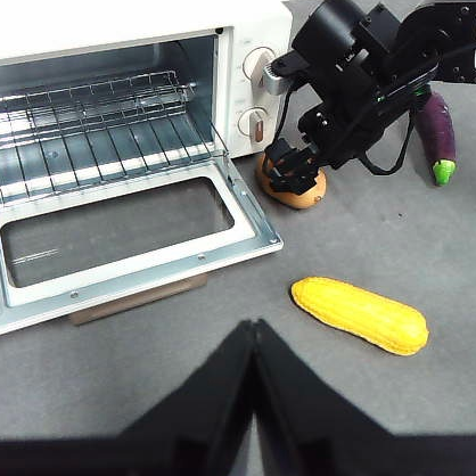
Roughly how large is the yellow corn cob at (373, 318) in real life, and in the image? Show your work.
Actual size ~ 13.5 cm
Opposite edges: (291, 285), (426, 339)
Apparent size = sqrt((426 - 291)**2 + (339 - 285)**2) = 145 px
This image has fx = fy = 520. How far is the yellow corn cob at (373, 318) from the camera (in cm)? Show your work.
Depth = focal length * actual size / apparent size = 520 * 13.5 / 145 = 48.4 cm
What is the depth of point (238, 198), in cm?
56.0
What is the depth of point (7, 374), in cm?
46.2
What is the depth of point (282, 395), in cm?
9.0
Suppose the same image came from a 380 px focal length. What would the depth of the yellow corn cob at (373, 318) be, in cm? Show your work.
Depth = focal length * actual size / apparent size = 380 * 13.5 / 145 = 35.4 cm
